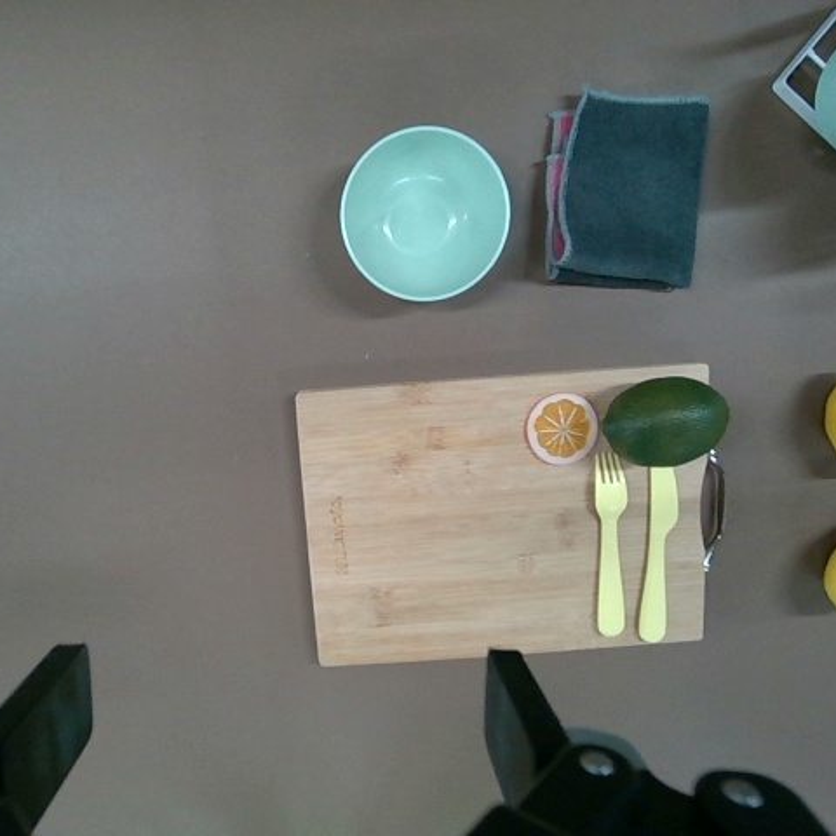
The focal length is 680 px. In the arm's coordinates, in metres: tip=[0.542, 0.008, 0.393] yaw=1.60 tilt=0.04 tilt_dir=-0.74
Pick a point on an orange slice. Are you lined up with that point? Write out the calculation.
Orange slice: at (565, 418)
Where the gripper would land: (333, 427)
Offset right in the picture ~ 0.183 m
Offset up in the picture ~ 0.005 m
Picture right, in the arm's axes = (cos(yaw), sin(yaw)) = (cos(1.60), sin(1.60)) = (-0.029, 1.000)
Picture up, in the arm's axes = (-sin(yaw), cos(yaw)) = (-1.000, -0.029)
Move = offset right * picture right + offset up * picture up = 0.183 * (-0.029, 1.000) + 0.005 * (-1.000, -0.029) = (-0.010, 0.183) m
New position = tip + move = (0.542, 0.008) + (-0.010, 0.183) = (0.532, 0.191) m
Distance to move = sqrt((-0.010)**2 + 0.183**2) = 0.183 m
Lined up (within 0.02 m)? 0.183 >= 0.02, so no
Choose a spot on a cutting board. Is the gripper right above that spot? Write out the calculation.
Cutting board: at (451, 544)
Where the gripper would land: (333, 427)
Offset right in the picture ~ 0.096 m
Offset up in the picture ~ -0.099 m
Picture right, in the arm's axes = (cos(yaw), sin(yaw)) = (cos(1.60), sin(1.60)) = (-0.029, 1.000)
Picture up, in the arm's axes = (-sin(yaw), cos(yaw)) = (-1.000, -0.029)
Move = offset right * picture right + offset up * picture up = 0.096 * (-0.029, 1.000) + (-0.099) * (-1.000, -0.029) = (0.096, 0.099) m
New position = tip + move = (0.542, 0.008) + (0.096, 0.099) = (0.638, 0.107) m
Distance to move = sqrt(0.096**2 + 0.099**2) = 0.138 m
Lined up (within 0.02 m)? 0.138 >= 0.02, so no
